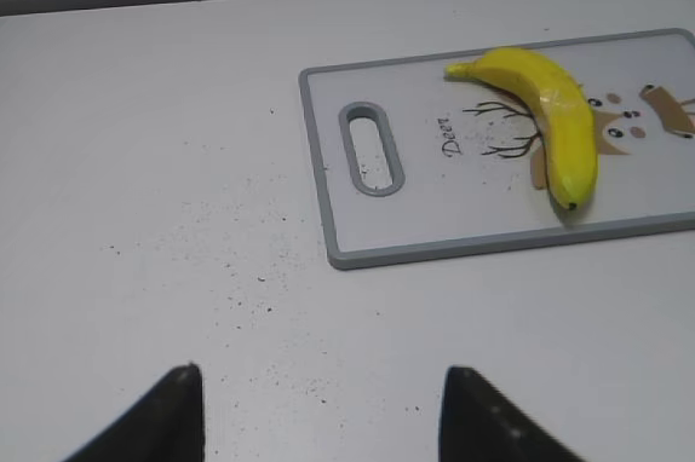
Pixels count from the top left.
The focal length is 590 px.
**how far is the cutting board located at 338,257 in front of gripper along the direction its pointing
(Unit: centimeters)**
28.2 cm

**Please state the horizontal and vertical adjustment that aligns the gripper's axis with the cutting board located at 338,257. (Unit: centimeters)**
right 1.5 cm and down 7.3 cm

